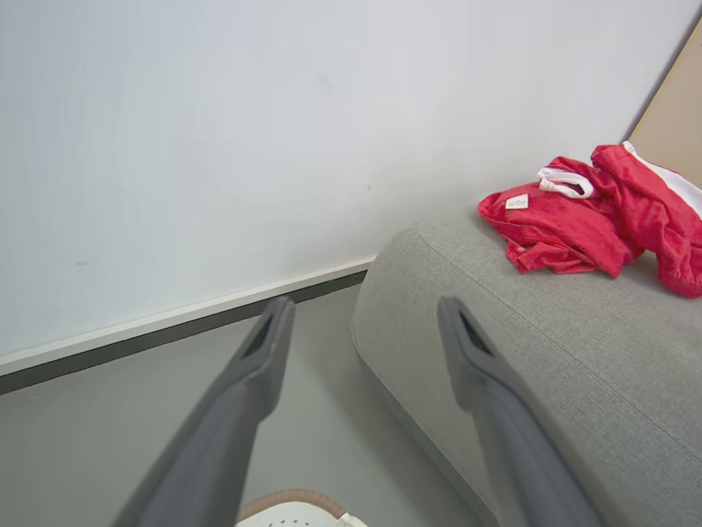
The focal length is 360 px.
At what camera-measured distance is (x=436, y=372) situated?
1.430ft

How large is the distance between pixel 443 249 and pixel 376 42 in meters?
0.34

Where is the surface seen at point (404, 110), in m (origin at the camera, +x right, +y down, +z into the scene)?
(0.100, -0.280, 0.661)

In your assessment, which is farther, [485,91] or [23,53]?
[485,91]

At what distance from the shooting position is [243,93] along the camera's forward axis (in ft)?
1.58

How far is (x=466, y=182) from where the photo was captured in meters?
0.92

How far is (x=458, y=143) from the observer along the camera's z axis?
803mm

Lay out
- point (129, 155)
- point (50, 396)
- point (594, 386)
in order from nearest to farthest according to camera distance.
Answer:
point (594, 386), point (129, 155), point (50, 396)

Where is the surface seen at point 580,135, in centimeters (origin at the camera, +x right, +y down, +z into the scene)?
(75.0, -41.9, 114.3)

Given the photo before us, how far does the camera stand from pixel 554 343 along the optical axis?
351 mm

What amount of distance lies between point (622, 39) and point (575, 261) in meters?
0.98

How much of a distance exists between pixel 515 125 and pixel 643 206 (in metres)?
0.58

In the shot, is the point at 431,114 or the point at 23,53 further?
the point at 431,114

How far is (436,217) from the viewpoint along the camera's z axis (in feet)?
1.67

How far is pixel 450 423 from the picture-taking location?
433mm

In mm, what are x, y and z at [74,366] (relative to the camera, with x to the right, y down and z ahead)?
(-434, 162, 548)

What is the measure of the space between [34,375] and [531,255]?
709mm

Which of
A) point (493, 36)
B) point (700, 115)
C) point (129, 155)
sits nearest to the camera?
point (129, 155)

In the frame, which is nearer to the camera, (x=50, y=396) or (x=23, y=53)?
(x=23, y=53)

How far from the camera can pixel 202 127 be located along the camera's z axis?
47.5 centimetres

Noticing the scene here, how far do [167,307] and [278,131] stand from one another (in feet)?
1.13

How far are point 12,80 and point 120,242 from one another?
214mm

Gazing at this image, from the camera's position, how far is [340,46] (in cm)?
52.2
